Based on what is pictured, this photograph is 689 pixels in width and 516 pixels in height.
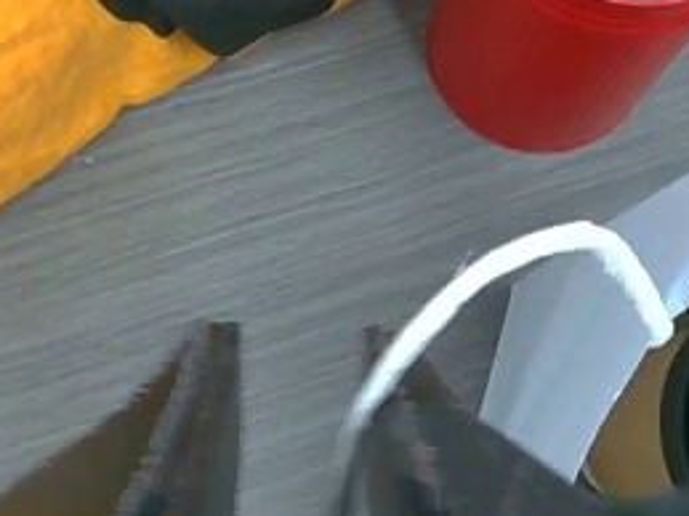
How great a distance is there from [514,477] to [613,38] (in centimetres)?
30.0

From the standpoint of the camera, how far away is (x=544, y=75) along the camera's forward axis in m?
0.406

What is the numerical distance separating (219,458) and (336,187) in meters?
0.354

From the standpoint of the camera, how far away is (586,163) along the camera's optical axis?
48.6cm

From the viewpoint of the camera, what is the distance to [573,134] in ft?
1.522

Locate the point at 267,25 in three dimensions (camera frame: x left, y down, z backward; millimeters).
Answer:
(33, -101, -449)

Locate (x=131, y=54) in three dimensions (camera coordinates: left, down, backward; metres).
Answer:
(0.090, -0.086, -0.438)

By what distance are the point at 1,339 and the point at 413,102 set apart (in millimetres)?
216

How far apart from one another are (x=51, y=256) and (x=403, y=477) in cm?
39.3

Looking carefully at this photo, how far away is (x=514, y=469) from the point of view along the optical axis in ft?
0.305

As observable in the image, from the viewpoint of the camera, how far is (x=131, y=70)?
451 mm

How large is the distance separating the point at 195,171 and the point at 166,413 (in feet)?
1.248

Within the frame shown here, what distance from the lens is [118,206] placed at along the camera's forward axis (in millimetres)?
474

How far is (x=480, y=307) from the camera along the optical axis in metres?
0.470

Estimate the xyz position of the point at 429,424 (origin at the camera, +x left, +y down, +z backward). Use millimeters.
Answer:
(-8, 16, -104)

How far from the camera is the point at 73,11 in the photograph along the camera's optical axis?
0.389 m

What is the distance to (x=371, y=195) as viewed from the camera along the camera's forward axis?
18.88 inches

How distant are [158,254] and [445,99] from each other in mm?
150
